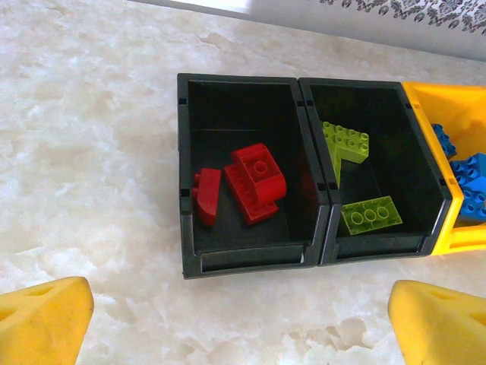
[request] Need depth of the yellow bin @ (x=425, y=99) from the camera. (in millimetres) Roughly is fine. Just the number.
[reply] 338
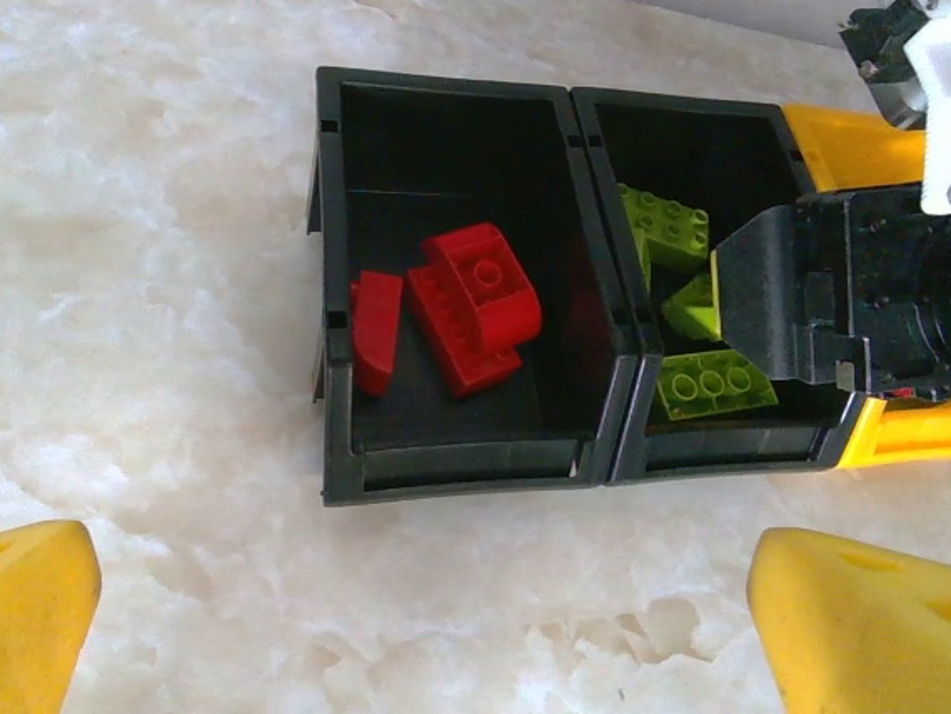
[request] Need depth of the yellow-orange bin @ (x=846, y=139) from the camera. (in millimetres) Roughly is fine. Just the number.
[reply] 351
